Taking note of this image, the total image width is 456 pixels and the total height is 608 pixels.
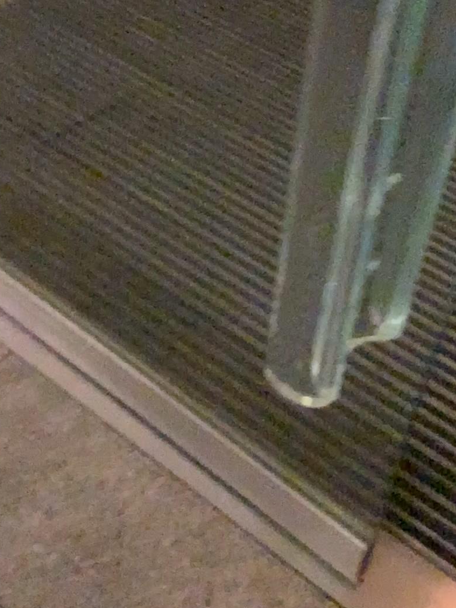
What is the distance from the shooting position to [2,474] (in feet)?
4.71

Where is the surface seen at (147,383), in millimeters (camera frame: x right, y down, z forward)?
(-133, 130, 1543)

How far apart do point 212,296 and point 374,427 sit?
1.28ft

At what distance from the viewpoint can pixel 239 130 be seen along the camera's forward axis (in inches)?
81.7

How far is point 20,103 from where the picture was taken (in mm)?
2096

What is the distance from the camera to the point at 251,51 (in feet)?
7.56

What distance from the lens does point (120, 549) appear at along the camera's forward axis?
1.36 metres

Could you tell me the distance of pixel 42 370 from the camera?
5.17 ft

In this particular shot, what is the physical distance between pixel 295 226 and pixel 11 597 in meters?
0.91

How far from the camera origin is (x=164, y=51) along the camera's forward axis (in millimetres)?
2280

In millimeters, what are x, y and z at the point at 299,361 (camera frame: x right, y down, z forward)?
(125, 100, 1637)

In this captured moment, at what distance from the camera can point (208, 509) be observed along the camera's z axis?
1.41 metres

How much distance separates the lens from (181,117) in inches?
82.6

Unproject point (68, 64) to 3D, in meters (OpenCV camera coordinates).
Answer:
(-0.38, -0.57, 2.22)
